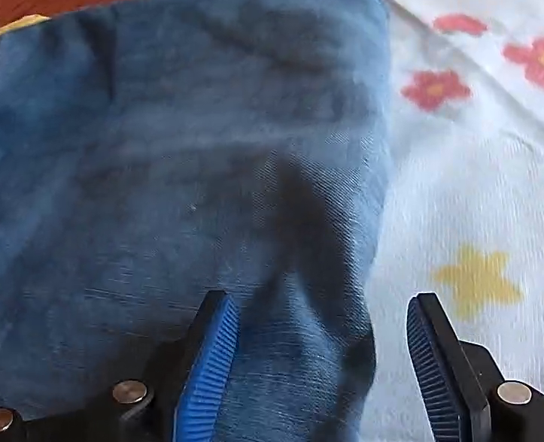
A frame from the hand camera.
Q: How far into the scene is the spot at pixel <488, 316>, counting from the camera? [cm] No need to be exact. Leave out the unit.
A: 18
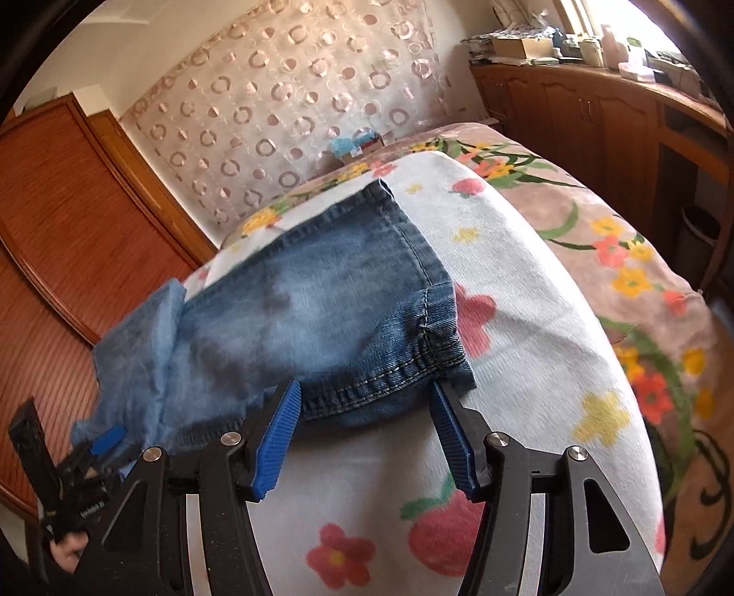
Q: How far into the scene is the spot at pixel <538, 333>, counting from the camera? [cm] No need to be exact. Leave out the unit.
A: 14
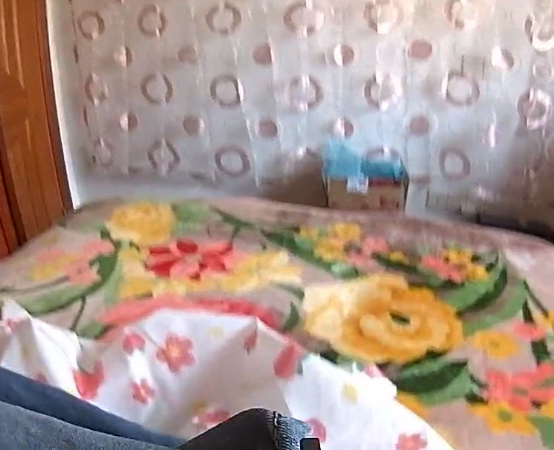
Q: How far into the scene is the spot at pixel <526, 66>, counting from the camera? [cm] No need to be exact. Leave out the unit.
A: 165
